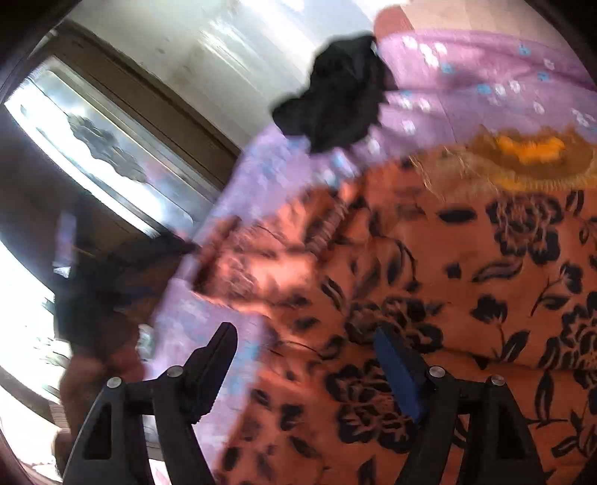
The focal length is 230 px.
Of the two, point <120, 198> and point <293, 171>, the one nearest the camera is point <293, 171>.
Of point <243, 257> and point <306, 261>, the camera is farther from point <243, 257>.
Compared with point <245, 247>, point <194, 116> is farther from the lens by 46.4 cm.
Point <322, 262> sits 21.6 cm from the camera.
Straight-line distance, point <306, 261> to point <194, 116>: 100.8 cm.
